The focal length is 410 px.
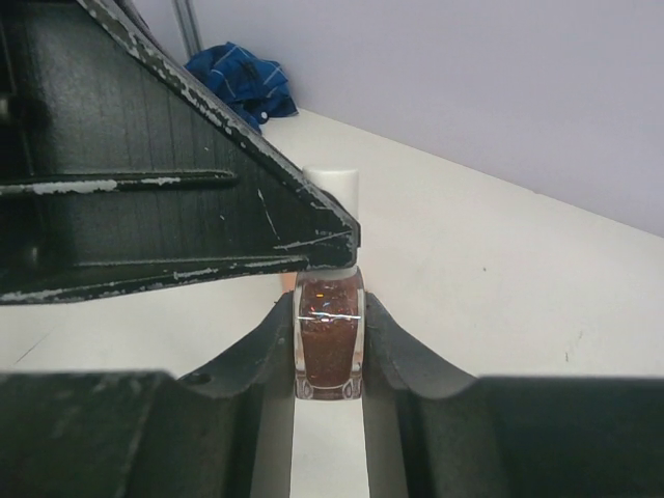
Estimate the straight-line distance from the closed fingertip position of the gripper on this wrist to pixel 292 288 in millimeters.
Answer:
402

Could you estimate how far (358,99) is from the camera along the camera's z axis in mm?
762

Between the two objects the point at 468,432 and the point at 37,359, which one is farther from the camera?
the point at 37,359

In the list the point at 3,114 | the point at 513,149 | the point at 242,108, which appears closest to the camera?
the point at 3,114

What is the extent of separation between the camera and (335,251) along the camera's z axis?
0.106 m

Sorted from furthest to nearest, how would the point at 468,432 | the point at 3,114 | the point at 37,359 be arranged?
1. the point at 37,359
2. the point at 3,114
3. the point at 468,432

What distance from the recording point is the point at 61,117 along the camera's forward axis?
0.086 metres

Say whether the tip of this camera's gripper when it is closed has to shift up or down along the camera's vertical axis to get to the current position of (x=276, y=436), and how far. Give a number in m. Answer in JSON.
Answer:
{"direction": "down", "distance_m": 0.022}

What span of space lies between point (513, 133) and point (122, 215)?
676 millimetres

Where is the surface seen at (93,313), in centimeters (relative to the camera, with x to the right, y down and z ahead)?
(-32.9, 8.2, 55.1)

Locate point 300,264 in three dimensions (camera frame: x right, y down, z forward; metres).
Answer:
(-0.009, 0.003, 0.105)

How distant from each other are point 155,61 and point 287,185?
3.9 centimetres

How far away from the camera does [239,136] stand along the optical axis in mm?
94

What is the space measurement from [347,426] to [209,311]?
0.238 metres

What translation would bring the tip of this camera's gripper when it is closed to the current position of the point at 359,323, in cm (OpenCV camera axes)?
(0.9, 0.1, -3.7)

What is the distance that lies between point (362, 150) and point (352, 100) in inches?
3.99

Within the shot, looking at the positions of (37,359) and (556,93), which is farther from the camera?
(556,93)

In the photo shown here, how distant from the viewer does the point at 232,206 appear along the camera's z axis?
0.098m

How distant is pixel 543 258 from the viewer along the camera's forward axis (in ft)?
1.986

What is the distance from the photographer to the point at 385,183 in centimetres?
71.0

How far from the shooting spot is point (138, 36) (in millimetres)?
85

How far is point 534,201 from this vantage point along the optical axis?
2.225ft

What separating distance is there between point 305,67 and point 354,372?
772 mm

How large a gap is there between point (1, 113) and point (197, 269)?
49 mm

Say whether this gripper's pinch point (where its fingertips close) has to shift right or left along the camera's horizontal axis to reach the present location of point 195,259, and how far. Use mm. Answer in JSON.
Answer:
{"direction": "left", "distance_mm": 32}

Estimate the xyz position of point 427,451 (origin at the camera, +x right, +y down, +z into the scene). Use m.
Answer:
(0.012, 0.025, 0.051)

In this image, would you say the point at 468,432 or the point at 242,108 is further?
the point at 242,108
